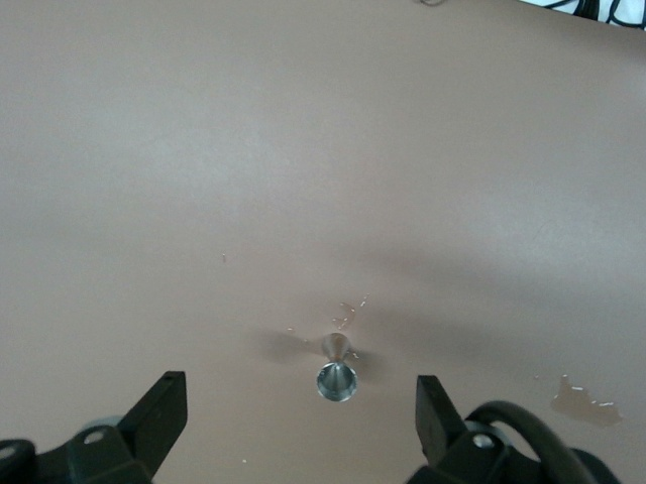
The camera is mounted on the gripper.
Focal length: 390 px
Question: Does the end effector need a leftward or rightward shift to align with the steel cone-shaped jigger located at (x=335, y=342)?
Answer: Right.

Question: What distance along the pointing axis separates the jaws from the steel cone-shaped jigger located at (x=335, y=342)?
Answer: 396 millimetres.

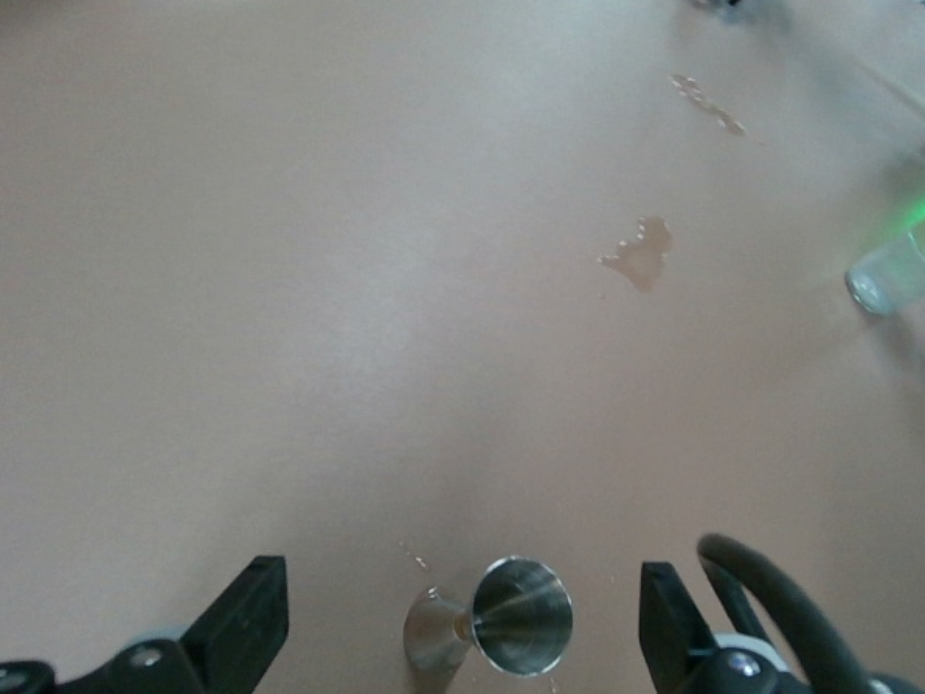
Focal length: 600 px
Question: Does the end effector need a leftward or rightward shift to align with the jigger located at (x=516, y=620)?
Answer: Right.

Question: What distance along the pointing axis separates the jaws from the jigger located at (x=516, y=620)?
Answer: 101 millimetres.

